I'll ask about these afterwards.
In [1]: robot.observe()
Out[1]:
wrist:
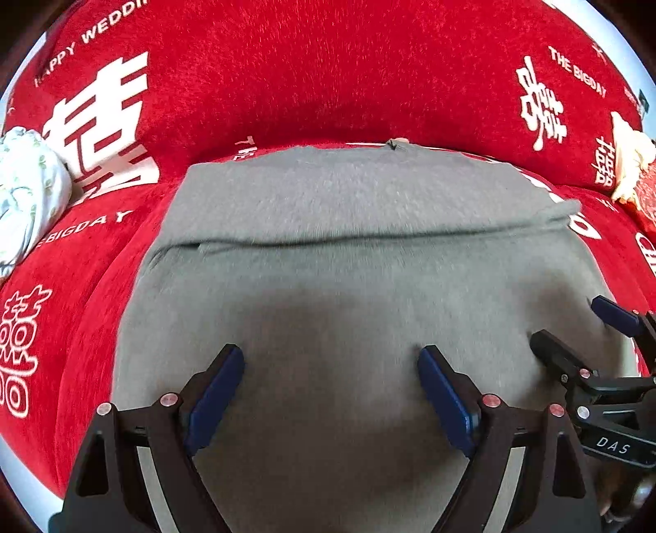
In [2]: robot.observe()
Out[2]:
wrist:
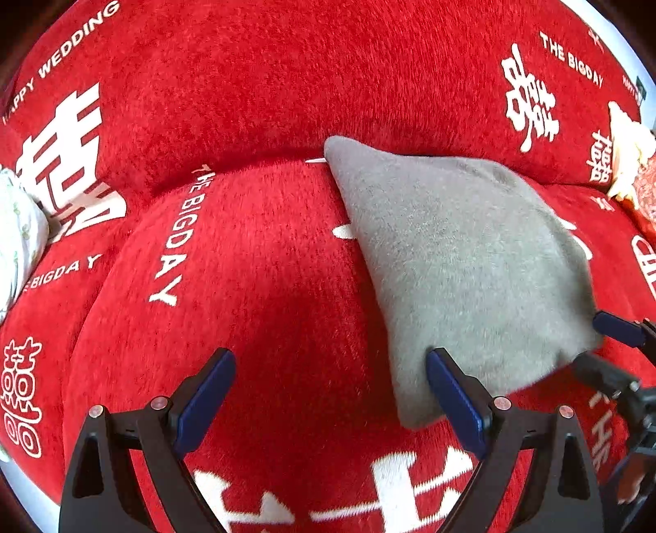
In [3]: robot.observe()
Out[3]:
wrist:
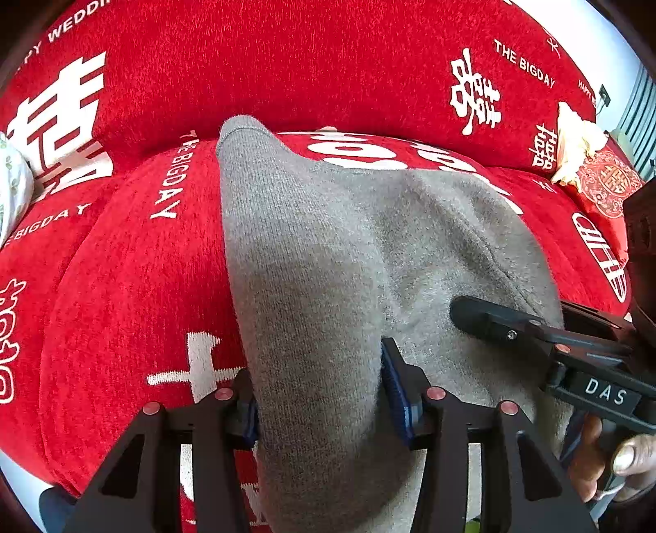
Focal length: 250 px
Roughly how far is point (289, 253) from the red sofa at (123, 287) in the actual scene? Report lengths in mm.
About 167 mm.
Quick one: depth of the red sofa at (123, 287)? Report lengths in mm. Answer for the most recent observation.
About 158 mm.
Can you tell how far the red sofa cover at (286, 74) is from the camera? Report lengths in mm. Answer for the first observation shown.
About 258 mm.
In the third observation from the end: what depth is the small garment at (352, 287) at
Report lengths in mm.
About 149 mm.
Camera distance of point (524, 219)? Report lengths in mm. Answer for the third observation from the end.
About 193 mm.
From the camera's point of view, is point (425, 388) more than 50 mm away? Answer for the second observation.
Yes.
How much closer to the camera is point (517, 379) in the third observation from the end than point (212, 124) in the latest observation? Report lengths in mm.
223 mm.
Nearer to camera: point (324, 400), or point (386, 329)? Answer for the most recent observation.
Point (324, 400).
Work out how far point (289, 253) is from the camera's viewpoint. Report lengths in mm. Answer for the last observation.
About 96 mm.
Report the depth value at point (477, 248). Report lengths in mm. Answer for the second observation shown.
About 142 mm.
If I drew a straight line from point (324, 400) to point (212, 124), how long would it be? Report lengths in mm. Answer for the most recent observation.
About 432 mm.
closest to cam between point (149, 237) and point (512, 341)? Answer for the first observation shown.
Point (512, 341).
